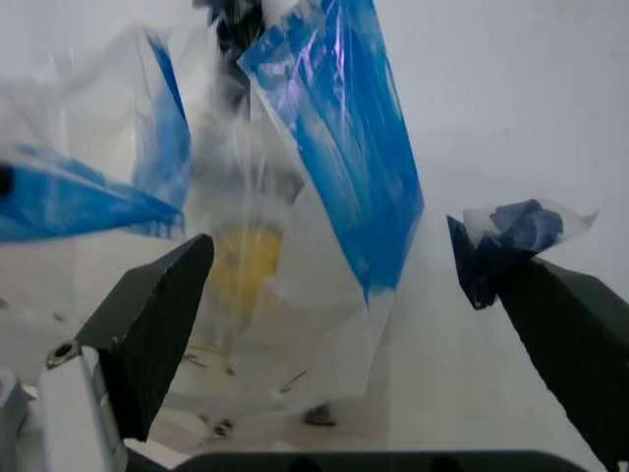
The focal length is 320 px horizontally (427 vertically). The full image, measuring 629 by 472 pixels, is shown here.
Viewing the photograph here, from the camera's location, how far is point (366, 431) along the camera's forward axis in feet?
1.22

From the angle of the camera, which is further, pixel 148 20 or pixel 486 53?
pixel 148 20

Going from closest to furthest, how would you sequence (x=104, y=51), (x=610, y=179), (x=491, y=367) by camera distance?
(x=610, y=179) < (x=491, y=367) < (x=104, y=51)

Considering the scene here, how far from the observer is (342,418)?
368mm

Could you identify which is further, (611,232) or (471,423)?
(471,423)

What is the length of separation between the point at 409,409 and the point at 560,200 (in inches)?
8.48

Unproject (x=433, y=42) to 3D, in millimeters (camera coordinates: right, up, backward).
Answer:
(98, 119, -255)

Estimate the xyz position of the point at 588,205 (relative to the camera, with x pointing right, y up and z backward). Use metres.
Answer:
(0.216, 0.020, -0.248)

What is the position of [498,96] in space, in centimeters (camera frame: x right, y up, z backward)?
(14.7, 8.4, -24.9)

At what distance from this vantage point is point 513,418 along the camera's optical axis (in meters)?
0.32

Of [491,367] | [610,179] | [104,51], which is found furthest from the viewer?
[104,51]

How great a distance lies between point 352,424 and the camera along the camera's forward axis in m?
0.37

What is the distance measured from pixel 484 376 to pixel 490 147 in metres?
0.17

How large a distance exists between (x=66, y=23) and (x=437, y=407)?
553 millimetres

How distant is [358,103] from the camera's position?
13.3 centimetres

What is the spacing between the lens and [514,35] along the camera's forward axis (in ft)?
0.77

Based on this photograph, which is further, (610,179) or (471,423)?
(471,423)

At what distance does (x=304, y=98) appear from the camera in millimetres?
129

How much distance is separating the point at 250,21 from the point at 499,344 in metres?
0.32

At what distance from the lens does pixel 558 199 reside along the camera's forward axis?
0.831 ft

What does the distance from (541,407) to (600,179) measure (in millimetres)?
168

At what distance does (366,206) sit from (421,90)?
168mm

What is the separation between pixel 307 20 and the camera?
0.13 metres
